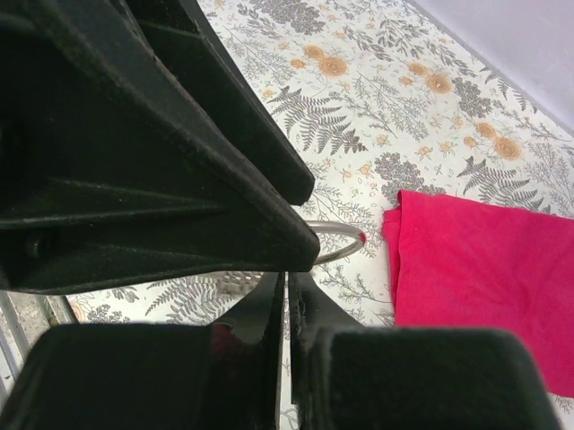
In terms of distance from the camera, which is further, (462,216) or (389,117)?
(389,117)

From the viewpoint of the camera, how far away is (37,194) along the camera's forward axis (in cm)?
7.6

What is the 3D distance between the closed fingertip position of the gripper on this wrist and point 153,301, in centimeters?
27.4

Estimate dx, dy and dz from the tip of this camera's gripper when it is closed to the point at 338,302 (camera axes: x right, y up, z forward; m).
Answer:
(0.054, -0.074, 0.241)

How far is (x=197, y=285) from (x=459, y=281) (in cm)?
29.0

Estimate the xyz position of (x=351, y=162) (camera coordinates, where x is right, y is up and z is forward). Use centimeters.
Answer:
(8.2, 7.6, 47.3)

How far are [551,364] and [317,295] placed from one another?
400 mm

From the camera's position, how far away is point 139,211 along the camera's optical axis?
80 mm

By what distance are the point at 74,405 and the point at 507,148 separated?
0.60 meters

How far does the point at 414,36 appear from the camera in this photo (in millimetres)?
602

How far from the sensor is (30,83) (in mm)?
64

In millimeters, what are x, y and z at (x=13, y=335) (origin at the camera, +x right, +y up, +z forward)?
(-274, -116, 344)

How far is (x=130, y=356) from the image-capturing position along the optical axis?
33 millimetres

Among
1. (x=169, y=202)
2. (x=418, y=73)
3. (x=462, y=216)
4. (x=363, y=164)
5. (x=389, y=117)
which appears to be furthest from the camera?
(x=418, y=73)

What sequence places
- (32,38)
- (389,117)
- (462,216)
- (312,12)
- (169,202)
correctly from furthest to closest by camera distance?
(312,12) > (389,117) > (462,216) > (169,202) > (32,38)

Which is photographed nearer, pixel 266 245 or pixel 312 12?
pixel 266 245

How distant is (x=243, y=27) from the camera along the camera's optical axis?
22.37 inches

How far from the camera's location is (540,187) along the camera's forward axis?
487 millimetres

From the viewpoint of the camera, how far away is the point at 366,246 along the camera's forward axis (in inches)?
16.60

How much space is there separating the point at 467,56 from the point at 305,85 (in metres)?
0.30

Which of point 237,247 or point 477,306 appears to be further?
point 477,306

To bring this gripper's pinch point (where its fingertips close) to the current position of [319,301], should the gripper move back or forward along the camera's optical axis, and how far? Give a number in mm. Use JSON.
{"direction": "back", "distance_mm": 55}

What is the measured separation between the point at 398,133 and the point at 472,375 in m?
0.51

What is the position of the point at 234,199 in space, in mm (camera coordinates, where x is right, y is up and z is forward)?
(-14, 5, 86)

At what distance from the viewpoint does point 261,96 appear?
1.666ft

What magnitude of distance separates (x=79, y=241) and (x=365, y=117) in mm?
474

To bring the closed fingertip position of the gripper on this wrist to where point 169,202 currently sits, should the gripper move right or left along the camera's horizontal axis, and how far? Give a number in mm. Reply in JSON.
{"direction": "left", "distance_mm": 28}
